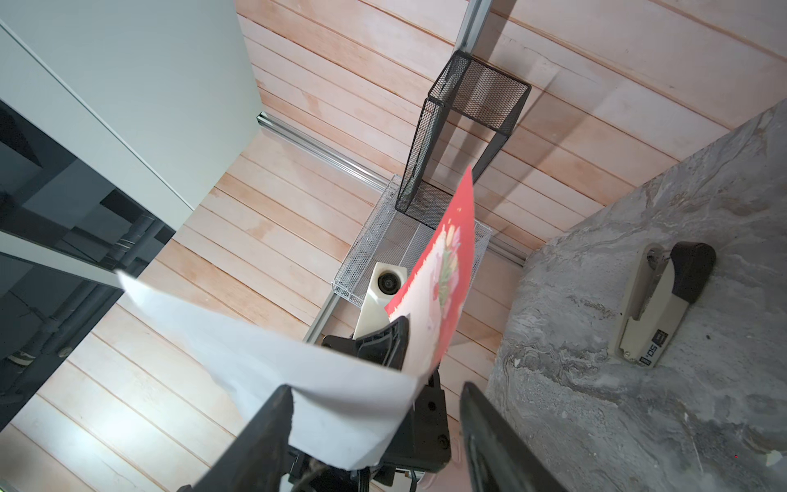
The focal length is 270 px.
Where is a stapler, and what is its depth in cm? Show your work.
Pixel: (668, 279)
Opposite edges: (638, 364), (681, 241)
Apparent span = sqrt((681 - 638)^2 + (364 - 241)^2) = 130 px
Physical span: about 14.3 cm
Distance from the camera = focal length * physical span / apparent span = 270 * 14.3 / 130 = 29.7 cm
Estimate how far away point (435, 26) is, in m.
0.478
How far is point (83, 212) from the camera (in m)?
1.946
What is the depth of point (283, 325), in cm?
74.2
